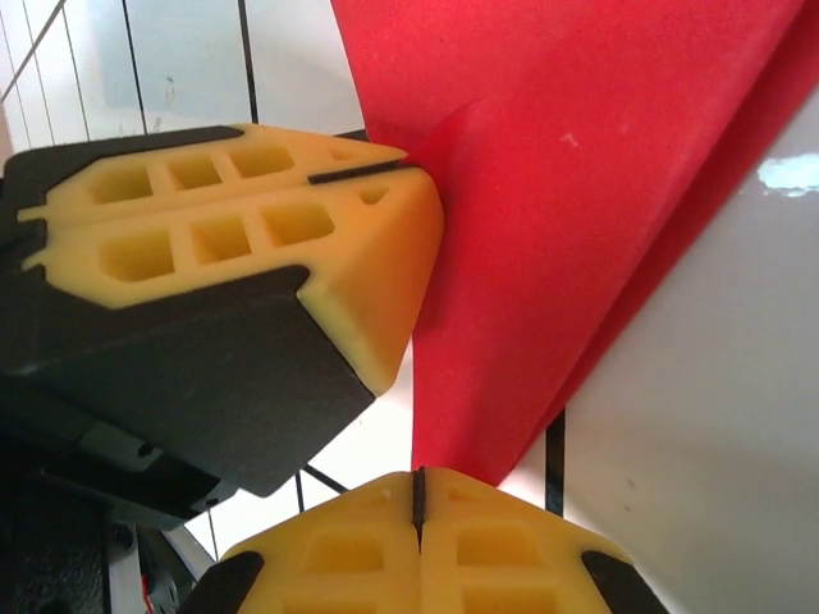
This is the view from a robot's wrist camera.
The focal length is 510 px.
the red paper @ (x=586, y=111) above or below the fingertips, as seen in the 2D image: Above.
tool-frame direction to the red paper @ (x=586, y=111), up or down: Up.
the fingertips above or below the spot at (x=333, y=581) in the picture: Above.
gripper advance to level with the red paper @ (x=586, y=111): 0.01 metres.
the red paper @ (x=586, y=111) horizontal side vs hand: Right.
